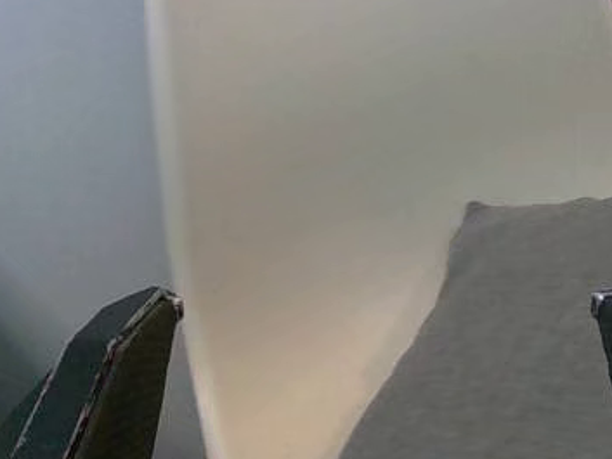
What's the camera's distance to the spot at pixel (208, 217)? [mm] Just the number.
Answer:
395
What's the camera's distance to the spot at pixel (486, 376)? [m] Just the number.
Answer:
0.279
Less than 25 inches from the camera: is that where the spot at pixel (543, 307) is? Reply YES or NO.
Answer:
YES
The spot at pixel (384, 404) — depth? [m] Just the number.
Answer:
0.297
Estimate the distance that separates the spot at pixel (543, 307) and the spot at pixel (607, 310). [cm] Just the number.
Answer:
20.2
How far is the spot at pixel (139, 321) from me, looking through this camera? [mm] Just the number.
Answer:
95
